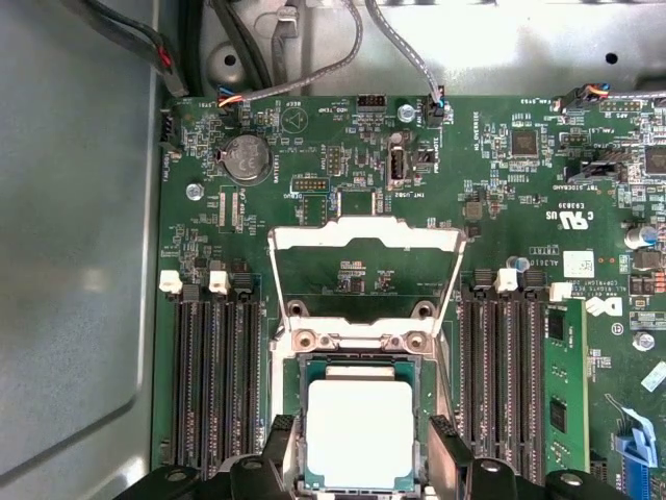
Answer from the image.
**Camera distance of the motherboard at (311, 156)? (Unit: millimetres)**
184 mm

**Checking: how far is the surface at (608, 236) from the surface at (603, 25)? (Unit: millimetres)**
106 mm

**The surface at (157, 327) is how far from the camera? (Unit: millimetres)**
181 mm

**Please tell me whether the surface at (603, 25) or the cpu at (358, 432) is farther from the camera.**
the surface at (603, 25)

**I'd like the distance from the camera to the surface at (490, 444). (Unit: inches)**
6.7 in

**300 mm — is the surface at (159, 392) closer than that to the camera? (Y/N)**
Y

